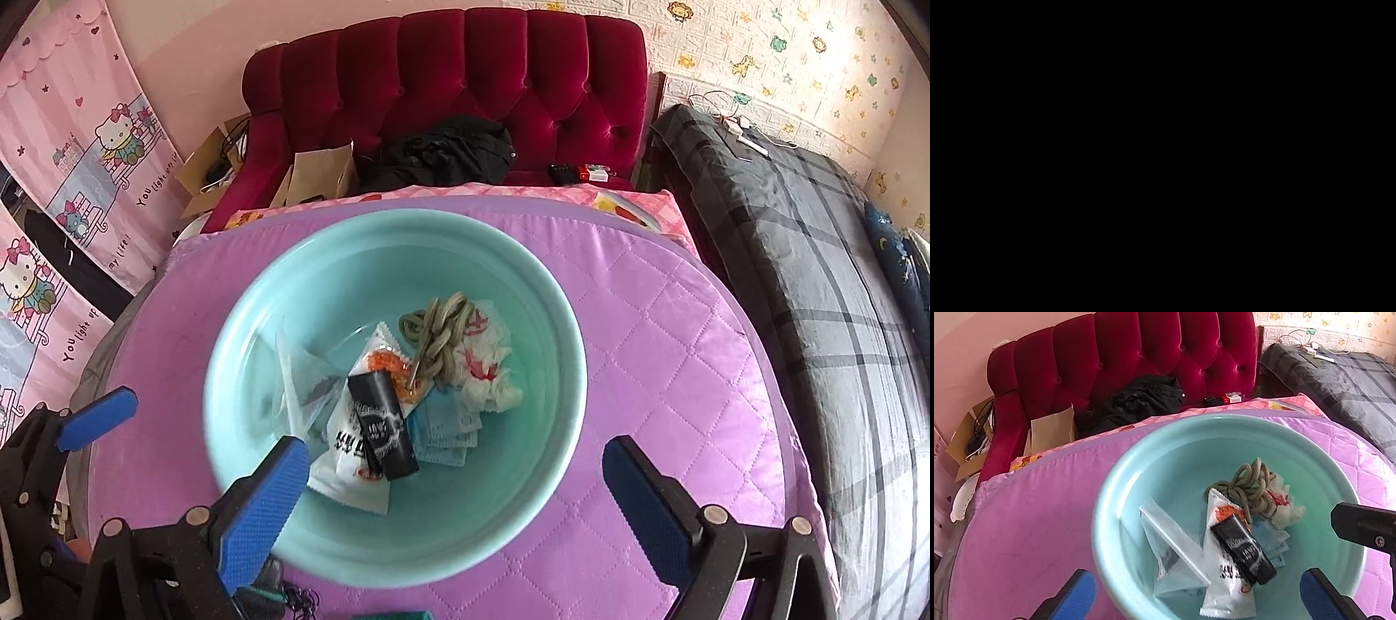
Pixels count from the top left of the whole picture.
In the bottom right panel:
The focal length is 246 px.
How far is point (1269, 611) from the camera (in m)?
0.24
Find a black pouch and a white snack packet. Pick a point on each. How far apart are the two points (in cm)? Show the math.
Black pouch: at (1242, 548), depth ≈ 23.2 cm
White snack packet: at (1229, 584), depth ≈ 22.2 cm
Offset across the image ≈ 3.6 cm
Depth offset = 23.2 - 22.2 = 1.0 cm
Straight-line distance = √(offset across the image² + depth offset²) = √(3.6² + 1.0²) = 3.7 cm
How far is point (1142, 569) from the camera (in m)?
0.25
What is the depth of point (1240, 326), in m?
0.89
